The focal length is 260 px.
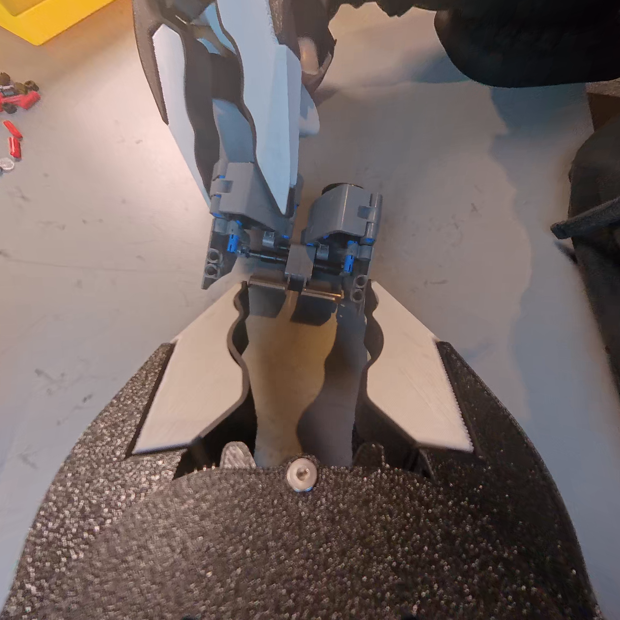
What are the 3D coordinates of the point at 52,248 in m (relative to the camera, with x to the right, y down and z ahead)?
(-0.165, -0.039, 0.167)

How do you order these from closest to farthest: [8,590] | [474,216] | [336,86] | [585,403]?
[8,590], [585,403], [474,216], [336,86]

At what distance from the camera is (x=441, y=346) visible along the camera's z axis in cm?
9.1

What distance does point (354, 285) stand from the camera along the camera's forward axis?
14.2cm

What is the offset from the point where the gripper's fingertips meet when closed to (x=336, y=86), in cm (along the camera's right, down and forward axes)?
(2.3, -17.9, 7.2)

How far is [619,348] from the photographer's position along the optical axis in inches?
6.10

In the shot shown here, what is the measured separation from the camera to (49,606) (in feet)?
0.128

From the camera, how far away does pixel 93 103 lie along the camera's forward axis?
0.674ft

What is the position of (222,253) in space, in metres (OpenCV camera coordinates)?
(-0.048, -0.032, 0.145)

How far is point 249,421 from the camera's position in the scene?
7.4 centimetres

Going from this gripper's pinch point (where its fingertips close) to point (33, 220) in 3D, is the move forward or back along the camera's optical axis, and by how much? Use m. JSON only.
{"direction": "forward", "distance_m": 0.019}

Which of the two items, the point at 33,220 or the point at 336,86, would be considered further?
the point at 336,86

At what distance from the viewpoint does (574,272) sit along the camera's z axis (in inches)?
7.09

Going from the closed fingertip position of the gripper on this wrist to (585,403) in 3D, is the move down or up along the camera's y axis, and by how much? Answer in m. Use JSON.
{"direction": "down", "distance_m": 0.069}

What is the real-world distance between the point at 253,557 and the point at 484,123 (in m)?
0.309

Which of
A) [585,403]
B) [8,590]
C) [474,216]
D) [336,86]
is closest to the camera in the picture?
[8,590]

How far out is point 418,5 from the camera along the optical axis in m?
0.202

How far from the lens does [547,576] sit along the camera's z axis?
4.3 cm

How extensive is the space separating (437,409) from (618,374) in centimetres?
17.4

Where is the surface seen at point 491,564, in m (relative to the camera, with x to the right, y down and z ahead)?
(0.029, 0.040, 0.041)

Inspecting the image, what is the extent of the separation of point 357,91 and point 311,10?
121 mm

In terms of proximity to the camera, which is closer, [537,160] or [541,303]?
[541,303]

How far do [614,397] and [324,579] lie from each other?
0.213m

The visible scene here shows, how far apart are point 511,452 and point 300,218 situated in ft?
0.544

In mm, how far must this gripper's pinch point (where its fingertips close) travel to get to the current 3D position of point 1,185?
225

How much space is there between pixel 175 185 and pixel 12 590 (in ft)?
0.737
